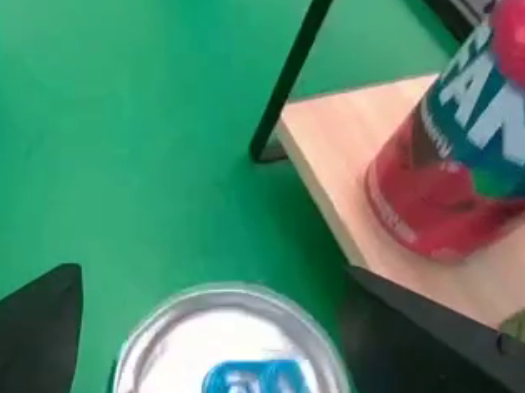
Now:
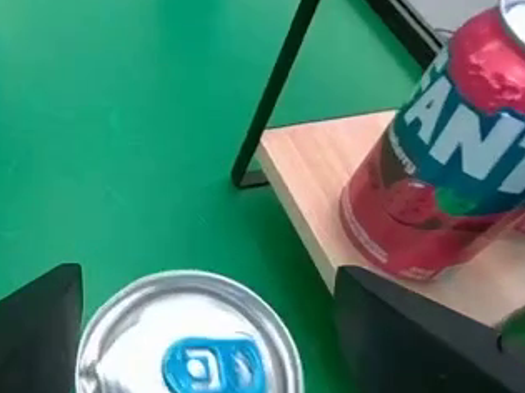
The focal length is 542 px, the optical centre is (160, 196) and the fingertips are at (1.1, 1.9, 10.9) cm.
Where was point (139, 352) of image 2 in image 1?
[177, 378]
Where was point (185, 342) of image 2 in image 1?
[225, 366]
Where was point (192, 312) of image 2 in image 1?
[231, 331]
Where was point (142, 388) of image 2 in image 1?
out of view
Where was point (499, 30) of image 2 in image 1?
out of view
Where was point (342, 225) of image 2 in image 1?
[368, 204]
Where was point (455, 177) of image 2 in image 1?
[494, 160]
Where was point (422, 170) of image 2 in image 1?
[457, 151]
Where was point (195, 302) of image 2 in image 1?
[234, 320]
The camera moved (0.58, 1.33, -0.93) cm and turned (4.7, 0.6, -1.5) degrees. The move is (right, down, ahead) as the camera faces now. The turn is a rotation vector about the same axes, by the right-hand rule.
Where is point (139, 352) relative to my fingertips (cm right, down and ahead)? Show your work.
Same point in image 1: (177, 378)
Lens distortion: small
Without the rotation = (177, 378) rotated by (-4.7, -0.6, 1.5) degrees = (166, 429)
Shift in y = 429 - 352 = 77 px
Pixels from centre = 429 - 196 = 233 px
Depth = (focal length * move down - pixels from centre * move ahead) / shift = (542 * 1.33 - 233 * (-0.93)) / 77 = (720.86 - (-216.69)) / 77 = 937.55 / 77 = 12.2 cm
Right of the camera = (x - centre x) * depth / focal length = (139 - 160) * 12.2 / 542 = -0.5 cm
Down from the camera = (y - centre y) * depth / focal length = (352 - 196) * 12.2 / 542 = 3.5 cm
Offset = (right, down, depth) - fingertips = (-0.5, 3.5, 12.2) - (1.1, 1.9, 10.9) = (-1.6, 1.6, 1.3) cm
Between the fingers? no
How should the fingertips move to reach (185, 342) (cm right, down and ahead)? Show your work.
Same point in image 1: (225, 366)
Lens distortion: small
Without the rotation = (225, 366) rotated by (-4.7, -0.6, 1.5) degrees = (216, 418)
Shift in y = 418 - 342 = 76 px
Pixels from centre = 418 - 196 = 222 px
Depth = (focal length * move down - pixels from centre * move ahead) / shift = (542 * 1.33 - 222 * (-0.93)) / 76 = (720.86 - (-206.46)) / 76 = 927.32 / 76 = 12.2 cm
Right of the camera = (x - centre x) * depth / focal length = (185 - 160) * 12.2 / 542 = 0.6 cm
Down from the camera = (y - centre y) * depth / focal length = (342 - 196) * 12.2 / 542 = 3.3 cm
Offset = (right, down, depth) - fingertips = (0.6, 3.3, 12.2) - (1.1, 1.9, 10.9) = (-0.5, 1.4, 1.3) cm
Between the fingers? maybe
